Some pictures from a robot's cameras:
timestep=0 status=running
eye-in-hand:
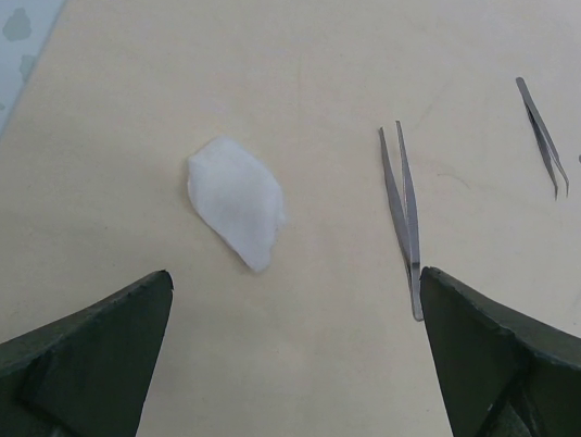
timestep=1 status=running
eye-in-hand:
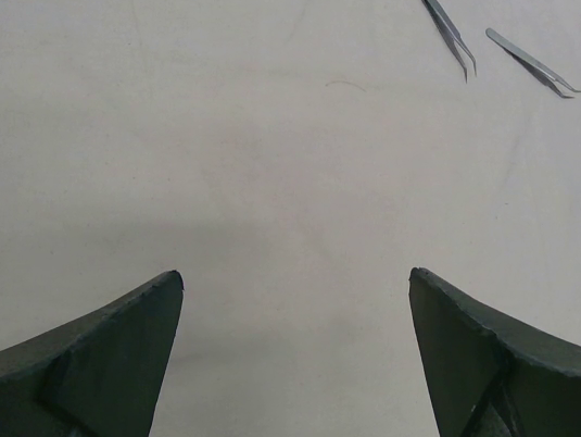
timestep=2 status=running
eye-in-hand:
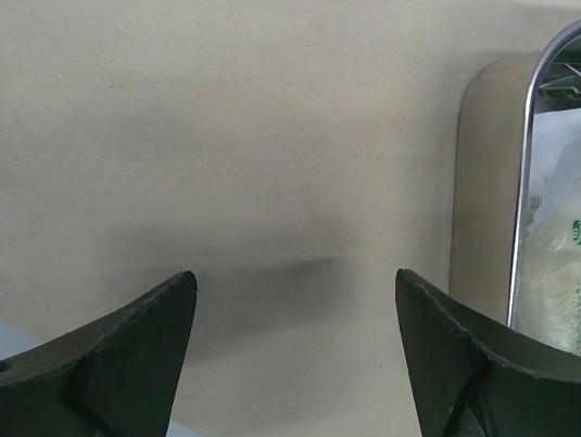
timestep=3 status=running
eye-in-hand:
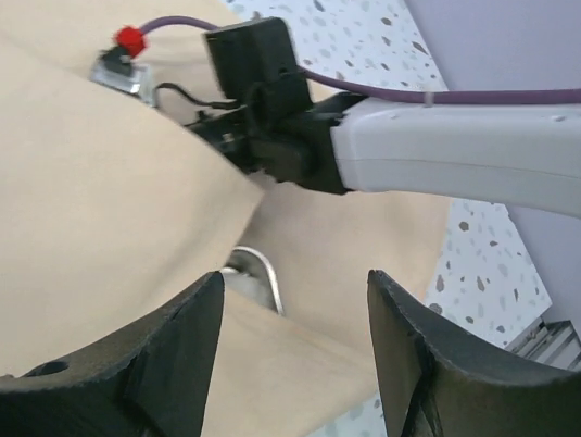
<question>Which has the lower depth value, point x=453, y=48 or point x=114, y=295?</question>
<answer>Point x=114, y=295</answer>
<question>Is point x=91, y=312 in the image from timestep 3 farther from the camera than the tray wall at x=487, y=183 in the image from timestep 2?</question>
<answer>Yes</answer>
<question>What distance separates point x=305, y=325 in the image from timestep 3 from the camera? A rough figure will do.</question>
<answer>41 cm</answer>
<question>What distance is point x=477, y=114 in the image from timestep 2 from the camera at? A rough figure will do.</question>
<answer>16 cm</answer>
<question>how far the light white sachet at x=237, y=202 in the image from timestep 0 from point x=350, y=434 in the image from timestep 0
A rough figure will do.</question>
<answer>15 cm</answer>
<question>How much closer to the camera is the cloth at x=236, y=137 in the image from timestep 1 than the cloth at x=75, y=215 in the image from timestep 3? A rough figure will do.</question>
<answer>5 cm</answer>
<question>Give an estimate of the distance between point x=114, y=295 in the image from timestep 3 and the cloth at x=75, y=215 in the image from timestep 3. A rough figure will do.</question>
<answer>6 cm</answer>
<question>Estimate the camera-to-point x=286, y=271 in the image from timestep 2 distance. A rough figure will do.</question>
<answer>17 cm</answer>
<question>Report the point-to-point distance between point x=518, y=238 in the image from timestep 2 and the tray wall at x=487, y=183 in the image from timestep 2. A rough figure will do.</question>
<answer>3 cm</answer>
